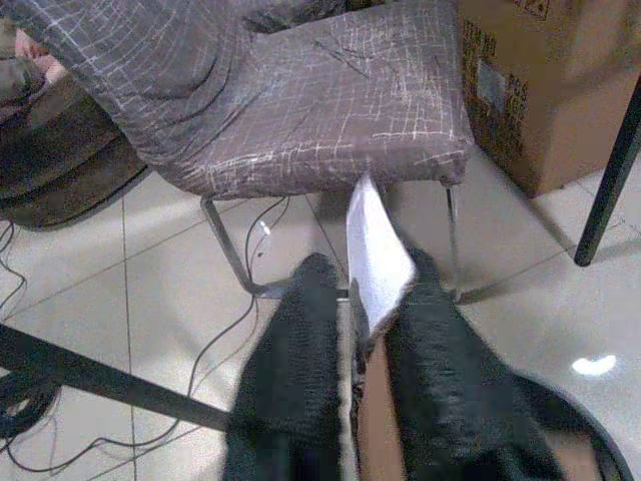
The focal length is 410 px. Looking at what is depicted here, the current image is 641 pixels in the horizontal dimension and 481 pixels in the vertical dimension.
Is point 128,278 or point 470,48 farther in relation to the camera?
point 128,278

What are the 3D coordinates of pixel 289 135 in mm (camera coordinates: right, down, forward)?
(-47, -148, 584)

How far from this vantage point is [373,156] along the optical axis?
524mm

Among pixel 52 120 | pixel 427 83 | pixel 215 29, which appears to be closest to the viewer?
pixel 427 83

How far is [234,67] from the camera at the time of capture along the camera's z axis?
0.732 m

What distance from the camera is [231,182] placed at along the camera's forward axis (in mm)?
602

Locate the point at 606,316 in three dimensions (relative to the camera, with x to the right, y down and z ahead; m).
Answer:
(0.506, 0.136, 0.722)

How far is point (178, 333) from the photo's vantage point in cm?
94.4

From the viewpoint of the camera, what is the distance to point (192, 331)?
3.072 feet

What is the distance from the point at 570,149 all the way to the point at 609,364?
397 millimetres

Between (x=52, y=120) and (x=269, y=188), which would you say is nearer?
(x=269, y=188)

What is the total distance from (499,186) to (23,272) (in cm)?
135.7

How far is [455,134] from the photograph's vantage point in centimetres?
51.1

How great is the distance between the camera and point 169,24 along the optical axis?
0.623 m

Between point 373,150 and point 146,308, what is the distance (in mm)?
756

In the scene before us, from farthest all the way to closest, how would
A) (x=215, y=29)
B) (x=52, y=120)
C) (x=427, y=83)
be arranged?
(x=52, y=120) → (x=215, y=29) → (x=427, y=83)

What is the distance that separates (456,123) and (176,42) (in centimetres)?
44.1

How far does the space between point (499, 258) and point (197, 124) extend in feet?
2.076

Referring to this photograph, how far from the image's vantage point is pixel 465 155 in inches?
20.04

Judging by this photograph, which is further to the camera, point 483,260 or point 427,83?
point 483,260

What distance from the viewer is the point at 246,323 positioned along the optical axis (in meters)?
0.910

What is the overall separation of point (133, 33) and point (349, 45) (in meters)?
0.330

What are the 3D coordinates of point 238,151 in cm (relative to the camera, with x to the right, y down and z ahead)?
(-12.3, -12.9, 60.0)
